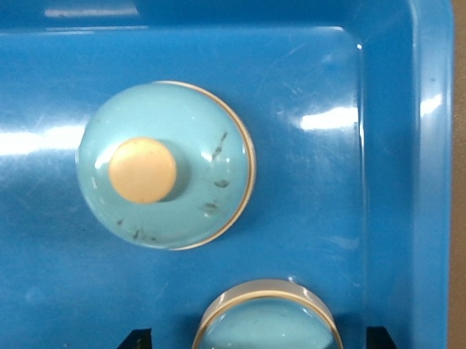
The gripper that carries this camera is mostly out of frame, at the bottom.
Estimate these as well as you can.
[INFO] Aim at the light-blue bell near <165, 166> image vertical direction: up
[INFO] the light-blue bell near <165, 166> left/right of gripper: left
